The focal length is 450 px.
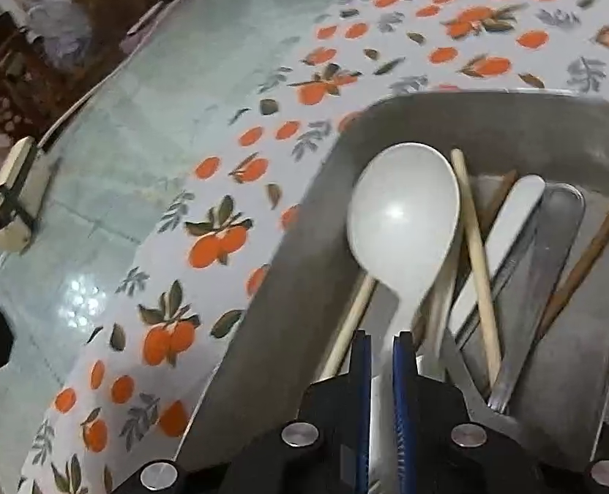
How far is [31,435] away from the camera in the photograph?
296 mm

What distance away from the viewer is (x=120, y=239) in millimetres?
368

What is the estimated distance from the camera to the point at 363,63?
31.8 cm

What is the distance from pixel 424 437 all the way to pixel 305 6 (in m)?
0.486

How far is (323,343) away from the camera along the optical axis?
196 millimetres

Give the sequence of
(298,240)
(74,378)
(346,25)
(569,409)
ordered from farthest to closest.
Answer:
(346,25), (74,378), (298,240), (569,409)

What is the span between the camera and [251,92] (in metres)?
0.384

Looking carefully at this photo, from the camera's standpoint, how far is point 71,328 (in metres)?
0.339

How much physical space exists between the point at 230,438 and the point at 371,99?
22.5 centimetres

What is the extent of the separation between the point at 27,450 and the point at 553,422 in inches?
14.47

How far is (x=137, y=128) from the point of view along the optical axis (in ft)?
1.635

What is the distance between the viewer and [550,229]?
0.556 ft

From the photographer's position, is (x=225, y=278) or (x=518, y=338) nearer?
(x=518, y=338)

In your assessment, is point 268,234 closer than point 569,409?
No

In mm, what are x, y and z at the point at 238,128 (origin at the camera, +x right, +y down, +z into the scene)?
(-55, -95, 353)

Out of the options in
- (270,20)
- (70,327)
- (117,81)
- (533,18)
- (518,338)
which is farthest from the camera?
(117,81)

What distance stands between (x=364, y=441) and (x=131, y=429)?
0.678 ft

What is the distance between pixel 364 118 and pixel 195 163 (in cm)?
20.6

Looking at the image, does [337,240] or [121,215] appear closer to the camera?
[337,240]

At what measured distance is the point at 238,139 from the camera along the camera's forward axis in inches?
13.50

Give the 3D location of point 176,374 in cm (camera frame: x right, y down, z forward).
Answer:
(-7.3, 7.1, 24.0)

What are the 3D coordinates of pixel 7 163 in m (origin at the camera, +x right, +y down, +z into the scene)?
(-0.424, -0.111, 0.528)

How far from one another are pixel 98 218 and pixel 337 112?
0.266m
